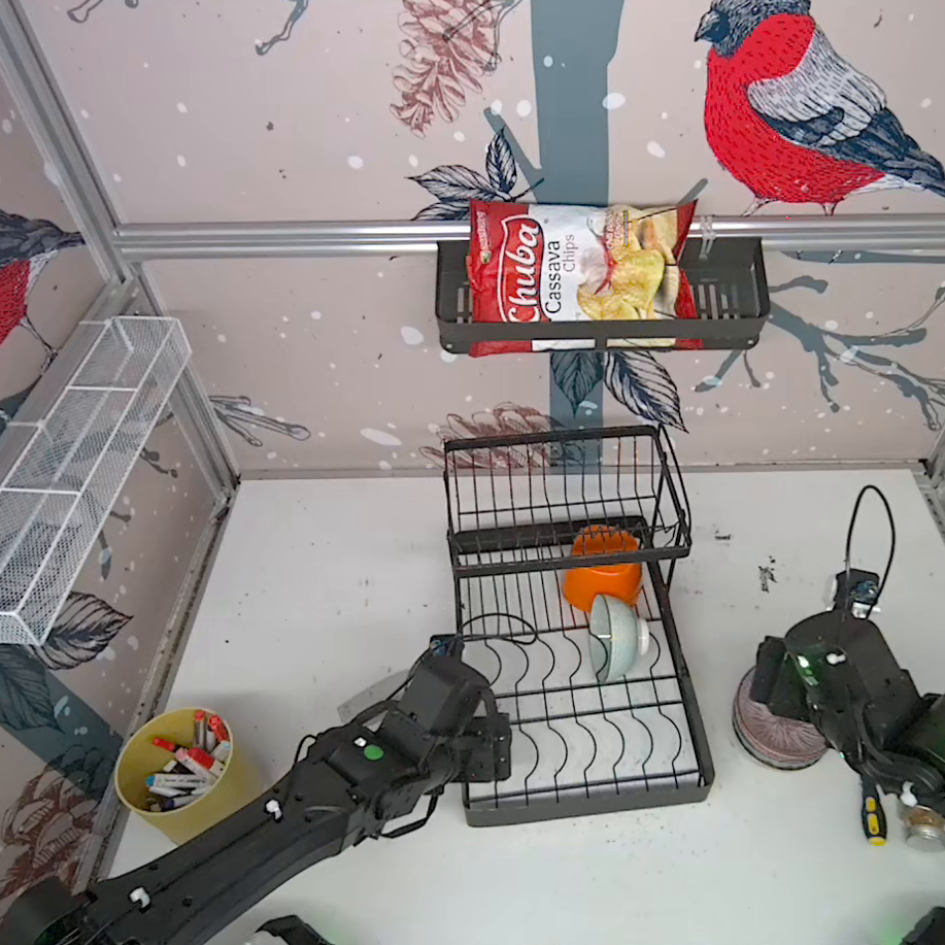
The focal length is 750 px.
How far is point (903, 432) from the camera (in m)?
1.218
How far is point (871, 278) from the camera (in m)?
1.021
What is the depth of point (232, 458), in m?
1.248
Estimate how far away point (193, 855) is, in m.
0.481
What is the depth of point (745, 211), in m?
0.959
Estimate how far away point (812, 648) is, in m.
0.567
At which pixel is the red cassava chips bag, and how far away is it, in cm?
(526, 261), 88.7 cm
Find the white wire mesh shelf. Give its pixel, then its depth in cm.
(98, 410), 87.4 cm
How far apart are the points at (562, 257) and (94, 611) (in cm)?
72.4
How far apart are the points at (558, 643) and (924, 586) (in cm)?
54.8
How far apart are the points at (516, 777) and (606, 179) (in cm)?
73.9
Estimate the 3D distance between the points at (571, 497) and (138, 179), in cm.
65.2
